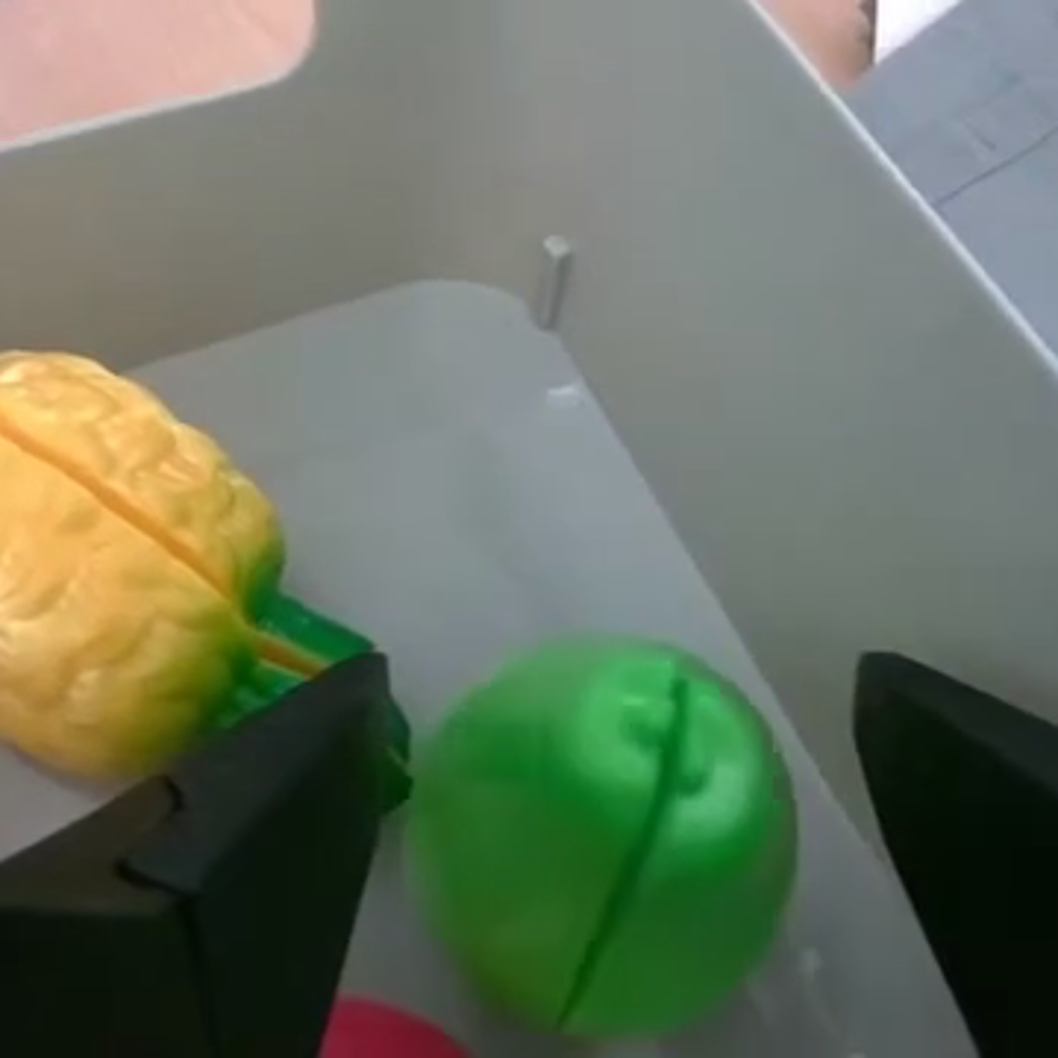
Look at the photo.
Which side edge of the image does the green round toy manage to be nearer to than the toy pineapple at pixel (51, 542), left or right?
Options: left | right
right

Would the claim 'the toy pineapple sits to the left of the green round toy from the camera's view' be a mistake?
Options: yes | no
no

